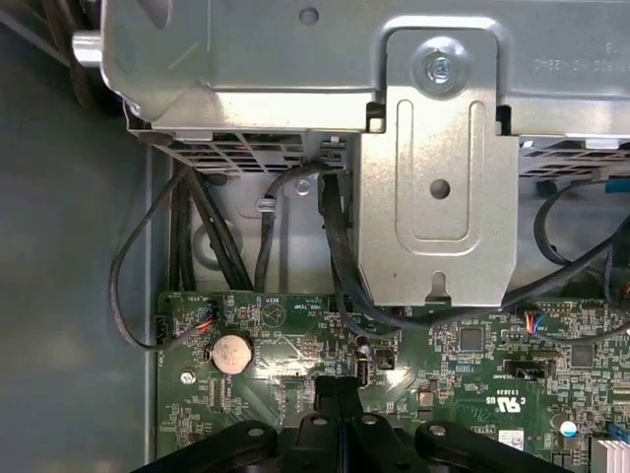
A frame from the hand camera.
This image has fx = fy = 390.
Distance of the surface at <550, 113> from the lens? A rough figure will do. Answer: 0.12 metres
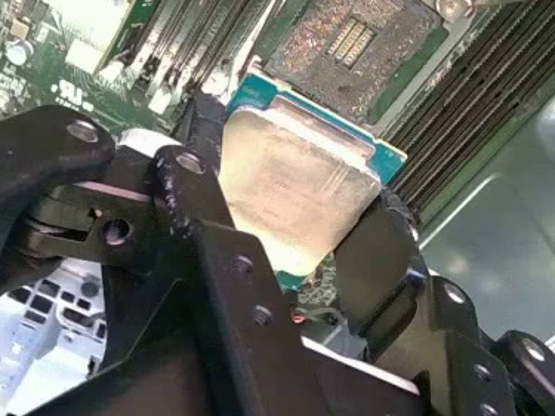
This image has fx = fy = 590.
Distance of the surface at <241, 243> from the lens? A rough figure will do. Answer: 0.09 metres
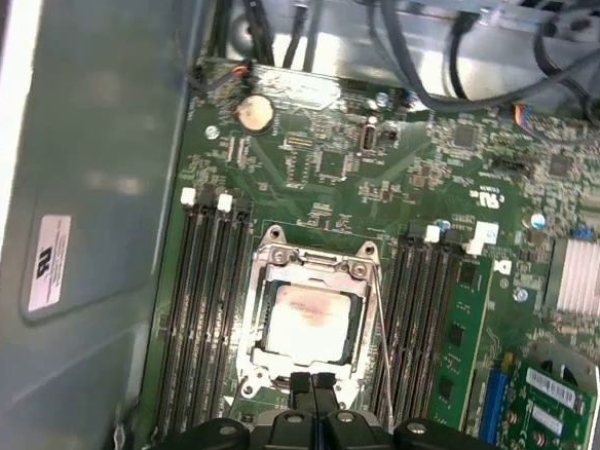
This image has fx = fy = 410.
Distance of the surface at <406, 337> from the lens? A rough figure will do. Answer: 0.24 metres
